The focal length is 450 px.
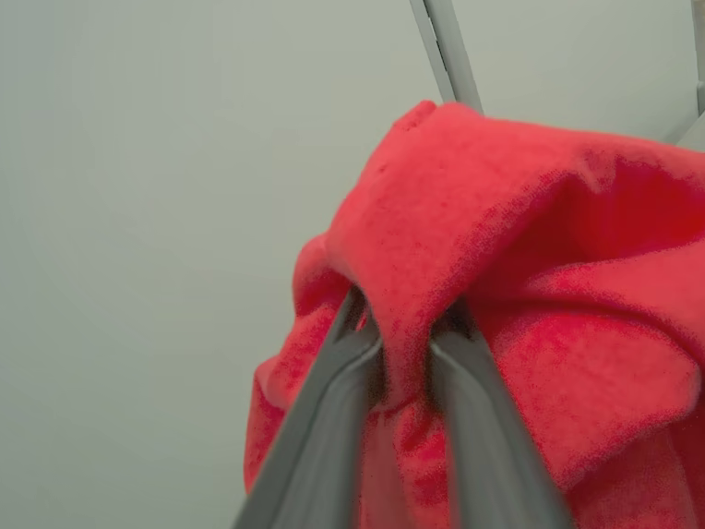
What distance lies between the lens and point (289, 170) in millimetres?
570

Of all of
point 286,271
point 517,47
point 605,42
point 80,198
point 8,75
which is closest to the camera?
point 8,75

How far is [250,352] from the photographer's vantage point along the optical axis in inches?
22.88

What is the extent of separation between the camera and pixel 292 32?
0.54 metres

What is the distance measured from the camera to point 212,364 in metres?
0.56

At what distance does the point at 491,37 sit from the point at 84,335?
729 mm

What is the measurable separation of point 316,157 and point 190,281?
21.8 cm

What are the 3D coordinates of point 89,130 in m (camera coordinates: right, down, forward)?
(-0.251, -0.128, 0.441)

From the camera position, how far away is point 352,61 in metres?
0.59

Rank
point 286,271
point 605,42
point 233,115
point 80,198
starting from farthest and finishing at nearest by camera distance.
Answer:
point 605,42
point 286,271
point 233,115
point 80,198

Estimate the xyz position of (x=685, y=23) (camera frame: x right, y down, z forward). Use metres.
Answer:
(0.908, -0.661, 1.108)

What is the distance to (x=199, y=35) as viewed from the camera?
18.79 inches

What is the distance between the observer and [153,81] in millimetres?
463

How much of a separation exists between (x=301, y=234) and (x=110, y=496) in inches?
14.45

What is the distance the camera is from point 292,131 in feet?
1.85

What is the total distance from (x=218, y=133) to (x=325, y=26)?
198 millimetres

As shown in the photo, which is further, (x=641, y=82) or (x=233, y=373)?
(x=641, y=82)

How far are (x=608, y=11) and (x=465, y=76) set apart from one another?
477 mm

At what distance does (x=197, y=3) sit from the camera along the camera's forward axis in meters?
0.47

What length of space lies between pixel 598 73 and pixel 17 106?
101.2 centimetres

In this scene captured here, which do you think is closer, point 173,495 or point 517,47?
point 173,495

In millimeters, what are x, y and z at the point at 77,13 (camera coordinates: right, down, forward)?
(-252, -230, 414)

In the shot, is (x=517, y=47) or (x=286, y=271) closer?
(x=286, y=271)
